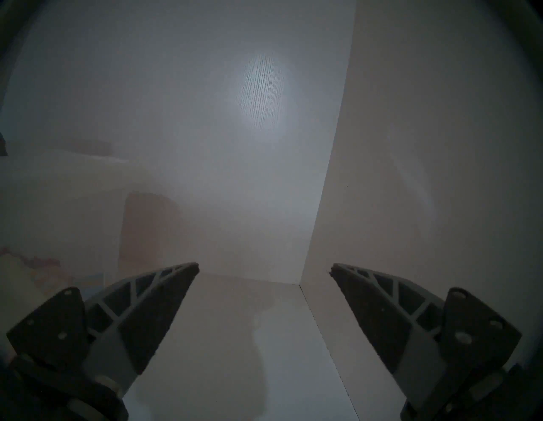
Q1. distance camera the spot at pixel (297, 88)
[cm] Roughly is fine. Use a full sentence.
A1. The estimated depth of the spot at pixel (297, 88) from the camera is 42cm.

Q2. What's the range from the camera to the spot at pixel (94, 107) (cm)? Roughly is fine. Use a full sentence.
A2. The range from the camera to the spot at pixel (94, 107) is 39cm.

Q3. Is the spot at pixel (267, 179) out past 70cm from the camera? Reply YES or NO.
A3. NO

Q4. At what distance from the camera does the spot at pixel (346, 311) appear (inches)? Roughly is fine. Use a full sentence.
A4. Measured from the camera, the spot at pixel (346, 311) is 12in away.

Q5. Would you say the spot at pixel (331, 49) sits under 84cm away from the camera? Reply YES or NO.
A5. YES

